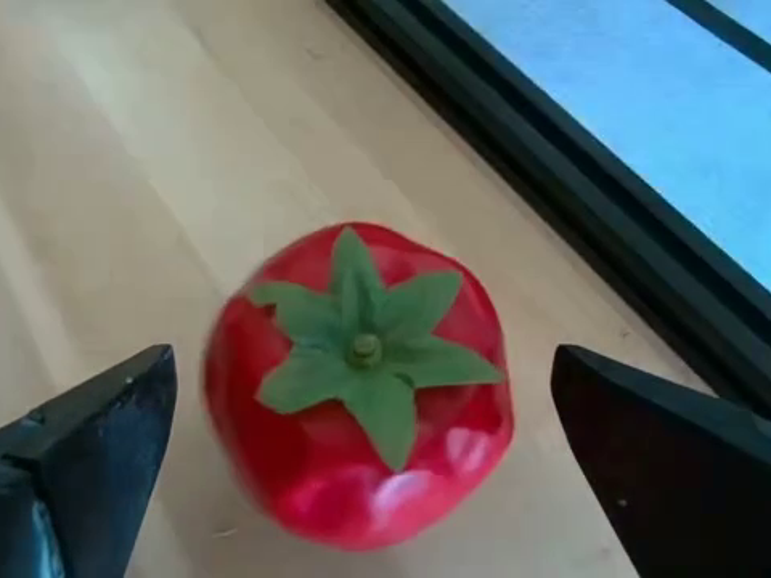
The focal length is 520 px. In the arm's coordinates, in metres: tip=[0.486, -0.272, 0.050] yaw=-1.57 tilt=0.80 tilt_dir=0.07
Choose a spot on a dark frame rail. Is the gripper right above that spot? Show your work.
Dark frame rail: pixel (572, 177)
Spot straight below the gripper: (363, 377)
Error right in the picture ≈ 0.064 m
Error up in the picture ≈ 0.066 m
Picture right, in the arm's axes = (cos(yaw), sin(yaw)) = (cos(-1.57), sin(-1.57)) = (0.001, -1.000)
Picture up, in the arm's axes = (-sin(yaw), cos(yaw)) = (1.000, 0.001)
Move = error right × picture right + error up × picture up = 0.064 × (0.001, -1.000) + 0.066 × (1.000, 0.001) = (0.066, -0.064) m
Target = tip + move = (0.486, -0.272) + (0.066, -0.064) = (0.552, -0.336) m
Distance to move = √(0.066² + (-0.064)²) = 0.092 m
Lined up (within 0.02 m)? 0.092 ≥ 0.02, so no
